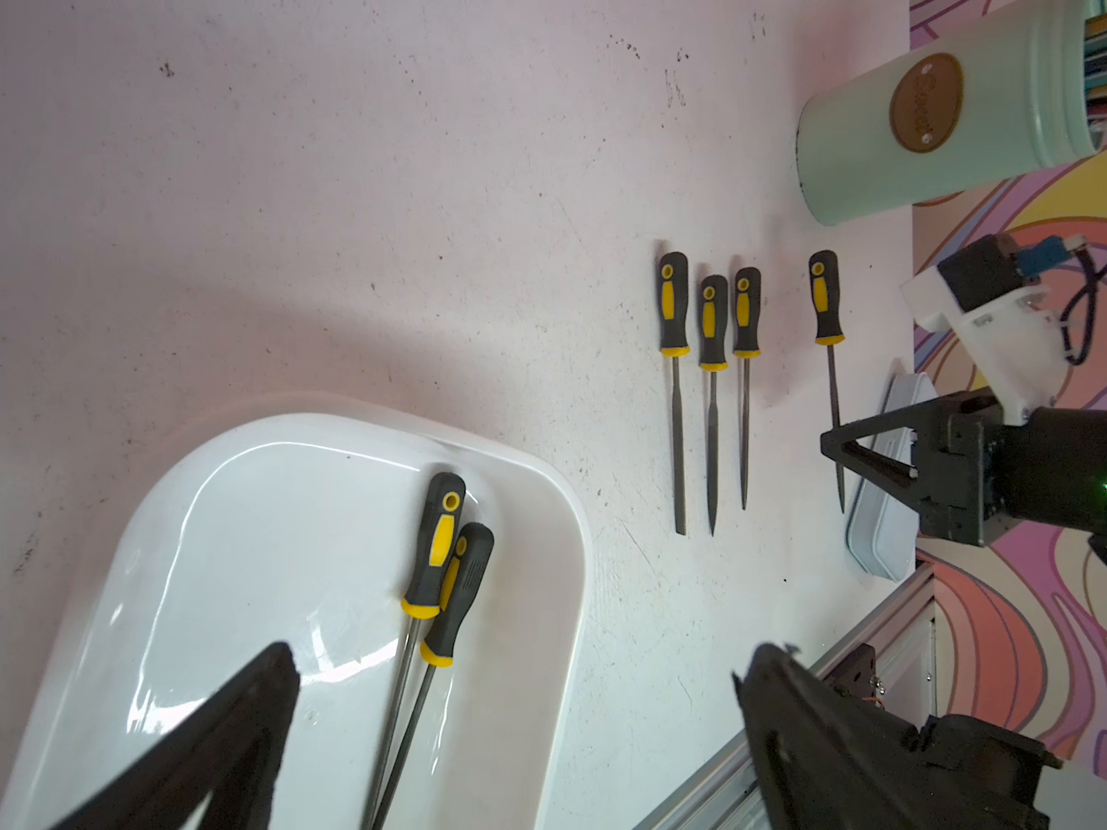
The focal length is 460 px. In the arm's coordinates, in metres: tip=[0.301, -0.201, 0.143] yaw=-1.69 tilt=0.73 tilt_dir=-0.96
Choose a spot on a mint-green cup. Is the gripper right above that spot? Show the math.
Mint-green cup: pixel (1021, 125)
Where the gripper would land: (356, 530)
Error right in the image ≈ 0.375 m
Error up in the image ≈ 0.215 m
Image right, in the arm's axes = (cos(yaw), sin(yaw)) = (cos(-1.69), sin(-1.69)) = (-0.119, -0.993)
Image up, in the arm's axes = (-sin(yaw), cos(yaw)) = (0.993, -0.119)
Move = error right * image right + error up * image up = 0.375 * (-0.119, -0.993) + 0.215 * (0.993, -0.119) = (0.169, -0.398) m
Target = tip + move = (0.301, -0.201) + (0.169, -0.398) = (0.470, -0.599) m
Length of the move = sqrt(0.169^2 + (-0.398)^2) = 0.432 m
Lined up (within 0.02 m)? 0.432 >= 0.02, so no
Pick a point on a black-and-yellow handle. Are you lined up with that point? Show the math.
Black-and-yellow handle: pixel (468, 566)
Where the gripper would land: (356, 530)
Error right in the image ≈ 0.046 m
Error up in the image ≈ -0.019 m
Image right, in the arm's axes = (cos(yaw), sin(yaw)) = (cos(-1.69), sin(-1.69)) = (-0.119, -0.993)
Image up, in the arm's axes = (-sin(yaw), cos(yaw)) = (0.993, -0.119)
Move = error right * image right + error up * image up = 0.046 * (-0.119, -0.993) + (-0.019) * (0.993, -0.119) = (-0.024, -0.043) m
Target = tip + move = (0.301, -0.201) + (-0.024, -0.043) = (0.277, -0.244) m
Length of the move = sqrt((-0.024)^2 + (-0.043)^2) = 0.049 m
Lined up (within 0.02 m)? 0.049 >= 0.02, so no
